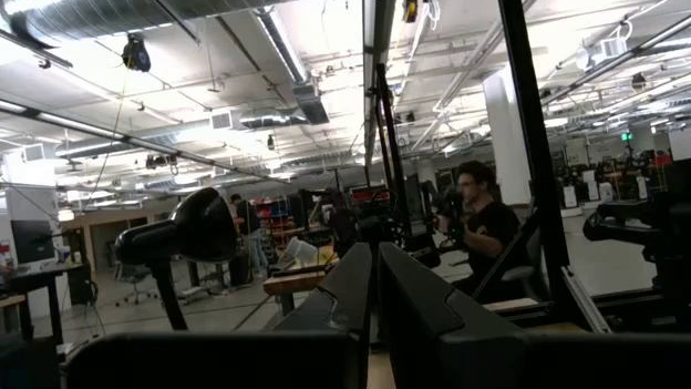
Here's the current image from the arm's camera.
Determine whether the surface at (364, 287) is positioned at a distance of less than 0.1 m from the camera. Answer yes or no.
Yes
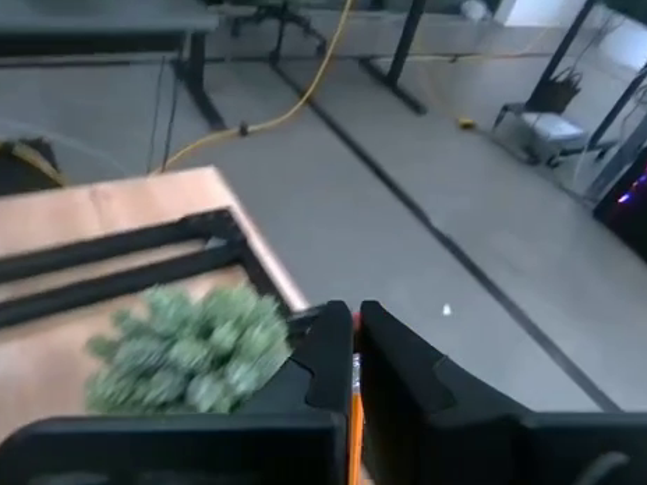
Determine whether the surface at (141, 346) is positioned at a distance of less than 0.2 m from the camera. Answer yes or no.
No
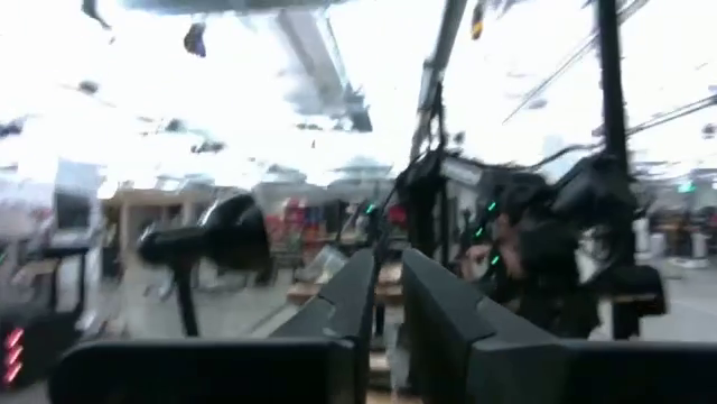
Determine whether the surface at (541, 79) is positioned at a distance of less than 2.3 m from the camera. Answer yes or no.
No
